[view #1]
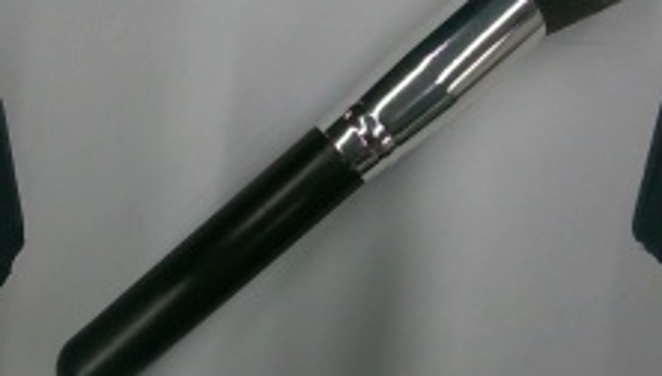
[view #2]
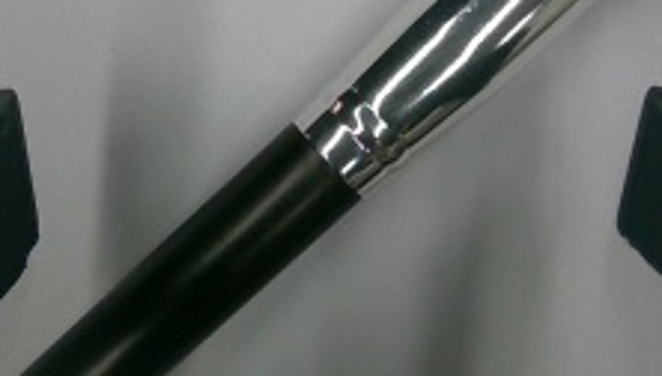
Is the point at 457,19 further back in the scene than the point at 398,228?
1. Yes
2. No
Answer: 2
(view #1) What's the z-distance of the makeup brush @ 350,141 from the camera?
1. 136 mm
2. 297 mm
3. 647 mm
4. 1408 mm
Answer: 1
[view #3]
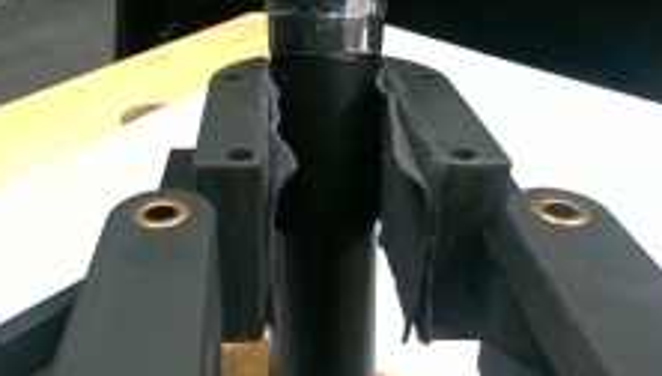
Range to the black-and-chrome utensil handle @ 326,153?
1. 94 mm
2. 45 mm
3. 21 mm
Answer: 1
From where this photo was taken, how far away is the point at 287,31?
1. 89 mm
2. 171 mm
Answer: 1
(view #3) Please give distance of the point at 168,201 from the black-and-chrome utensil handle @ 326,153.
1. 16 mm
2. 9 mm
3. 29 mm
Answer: 3
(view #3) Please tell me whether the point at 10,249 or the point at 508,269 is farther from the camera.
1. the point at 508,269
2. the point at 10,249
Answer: 2
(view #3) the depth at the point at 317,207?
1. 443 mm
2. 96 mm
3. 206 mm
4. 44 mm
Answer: 2
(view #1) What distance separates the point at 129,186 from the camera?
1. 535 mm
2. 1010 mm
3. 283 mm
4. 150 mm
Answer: 4
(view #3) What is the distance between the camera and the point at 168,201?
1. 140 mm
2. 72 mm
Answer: 2
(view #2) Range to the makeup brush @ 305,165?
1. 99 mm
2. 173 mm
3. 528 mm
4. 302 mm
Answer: 1
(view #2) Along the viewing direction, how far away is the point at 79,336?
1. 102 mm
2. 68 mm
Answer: 1
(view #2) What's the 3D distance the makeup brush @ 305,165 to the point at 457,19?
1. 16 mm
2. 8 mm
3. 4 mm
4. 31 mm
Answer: 4
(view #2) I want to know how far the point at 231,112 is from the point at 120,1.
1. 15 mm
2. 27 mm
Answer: 2
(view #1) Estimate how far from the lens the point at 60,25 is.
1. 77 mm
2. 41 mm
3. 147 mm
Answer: 3
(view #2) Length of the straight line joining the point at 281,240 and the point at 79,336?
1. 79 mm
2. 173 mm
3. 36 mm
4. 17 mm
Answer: 3
